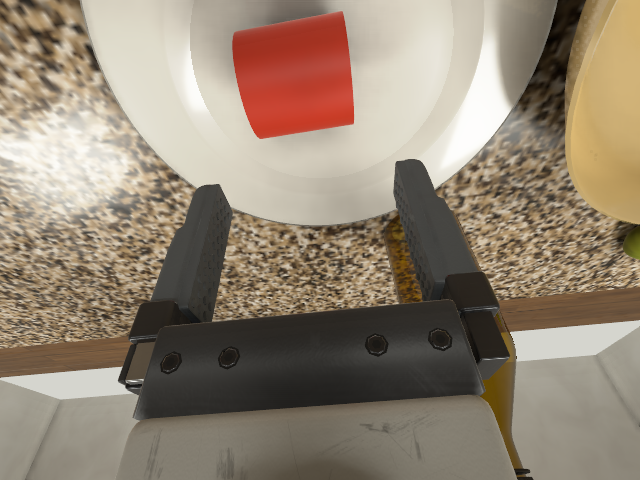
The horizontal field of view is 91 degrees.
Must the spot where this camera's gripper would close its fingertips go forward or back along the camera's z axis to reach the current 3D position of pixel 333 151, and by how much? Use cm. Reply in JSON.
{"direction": "forward", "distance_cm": 11.1}

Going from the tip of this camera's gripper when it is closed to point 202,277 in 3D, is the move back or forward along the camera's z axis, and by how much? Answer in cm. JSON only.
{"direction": "back", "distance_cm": 2.9}

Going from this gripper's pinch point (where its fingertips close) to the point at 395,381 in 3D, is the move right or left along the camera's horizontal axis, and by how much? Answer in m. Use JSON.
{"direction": "right", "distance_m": 0.019}

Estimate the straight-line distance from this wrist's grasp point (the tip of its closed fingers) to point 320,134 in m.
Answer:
0.11

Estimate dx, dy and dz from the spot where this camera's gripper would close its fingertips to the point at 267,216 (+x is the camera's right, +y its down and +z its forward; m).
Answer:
(-0.043, 0.000, 0.152)

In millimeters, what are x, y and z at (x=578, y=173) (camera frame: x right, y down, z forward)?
(153, -39, 185)

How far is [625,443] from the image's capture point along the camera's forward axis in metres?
2.98

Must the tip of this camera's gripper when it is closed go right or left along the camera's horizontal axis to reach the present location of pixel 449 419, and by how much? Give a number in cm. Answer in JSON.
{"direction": "right", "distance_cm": 2.7}

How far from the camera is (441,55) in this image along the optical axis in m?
0.19

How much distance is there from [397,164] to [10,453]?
201.96 inches

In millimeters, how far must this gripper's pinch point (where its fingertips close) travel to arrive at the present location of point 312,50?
64

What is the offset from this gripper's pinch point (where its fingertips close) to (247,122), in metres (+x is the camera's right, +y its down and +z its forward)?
(-0.046, -0.061, 0.090)

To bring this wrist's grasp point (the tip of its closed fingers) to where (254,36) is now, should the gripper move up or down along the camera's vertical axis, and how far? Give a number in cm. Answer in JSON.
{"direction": "up", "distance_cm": 7.2}

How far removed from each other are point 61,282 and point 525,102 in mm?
493

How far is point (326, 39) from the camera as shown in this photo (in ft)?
0.45

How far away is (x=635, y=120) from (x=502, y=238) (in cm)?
14.9

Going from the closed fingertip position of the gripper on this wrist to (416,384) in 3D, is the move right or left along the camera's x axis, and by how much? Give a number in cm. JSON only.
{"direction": "right", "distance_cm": 2.3}

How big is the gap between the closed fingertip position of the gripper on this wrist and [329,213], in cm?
15.3

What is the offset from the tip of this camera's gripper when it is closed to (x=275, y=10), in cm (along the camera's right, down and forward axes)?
(-2.0, -10.3, 4.1)

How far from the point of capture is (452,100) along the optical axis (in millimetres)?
209
